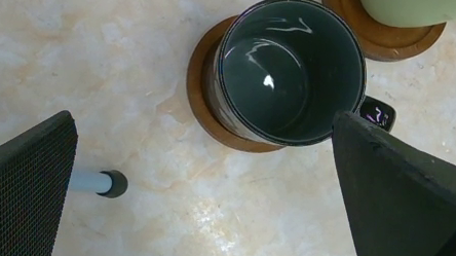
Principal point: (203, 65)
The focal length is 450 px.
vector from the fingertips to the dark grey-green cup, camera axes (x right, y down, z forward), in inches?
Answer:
(2.5, -0.4, 7.9)
